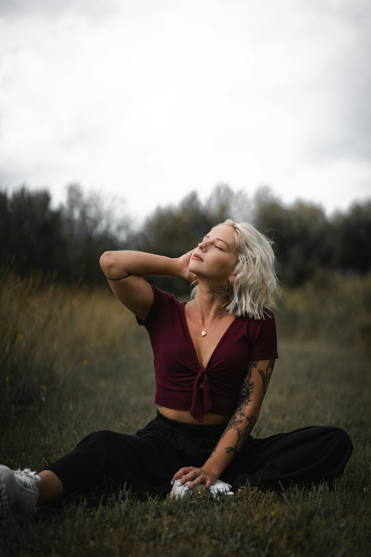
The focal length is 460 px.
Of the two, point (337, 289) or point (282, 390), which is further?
point (337, 289)

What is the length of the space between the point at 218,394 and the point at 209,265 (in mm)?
718

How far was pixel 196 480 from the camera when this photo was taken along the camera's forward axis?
86.4 inches

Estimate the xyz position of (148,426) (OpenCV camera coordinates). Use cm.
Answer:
(-21, 87, 267)

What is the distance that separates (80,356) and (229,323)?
4.40 m

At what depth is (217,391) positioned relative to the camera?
8.17ft

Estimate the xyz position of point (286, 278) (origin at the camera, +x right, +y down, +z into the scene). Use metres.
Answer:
(4.15, -0.01, 18.66)

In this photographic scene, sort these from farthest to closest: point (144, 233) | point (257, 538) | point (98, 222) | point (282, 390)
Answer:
1. point (144, 233)
2. point (98, 222)
3. point (282, 390)
4. point (257, 538)

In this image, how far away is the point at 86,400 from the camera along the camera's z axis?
16.6ft

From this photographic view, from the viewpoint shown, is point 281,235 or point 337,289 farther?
point 281,235

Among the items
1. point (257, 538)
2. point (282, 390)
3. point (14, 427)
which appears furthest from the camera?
point (282, 390)

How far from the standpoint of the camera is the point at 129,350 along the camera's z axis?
348 inches

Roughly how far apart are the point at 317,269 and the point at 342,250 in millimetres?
4551

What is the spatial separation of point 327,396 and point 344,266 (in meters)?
15.3

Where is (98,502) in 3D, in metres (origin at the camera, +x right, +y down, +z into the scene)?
(-0.41, 1.05, 2.13)

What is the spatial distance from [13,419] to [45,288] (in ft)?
6.09

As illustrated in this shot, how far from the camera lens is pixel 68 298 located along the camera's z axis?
603 centimetres

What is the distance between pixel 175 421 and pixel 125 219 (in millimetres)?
15939

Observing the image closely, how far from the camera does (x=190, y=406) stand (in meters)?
2.49

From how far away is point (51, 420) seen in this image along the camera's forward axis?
4.07 m

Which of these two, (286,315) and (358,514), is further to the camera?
(286,315)

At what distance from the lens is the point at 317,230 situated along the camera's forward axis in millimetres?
22031

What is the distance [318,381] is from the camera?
23.6 feet
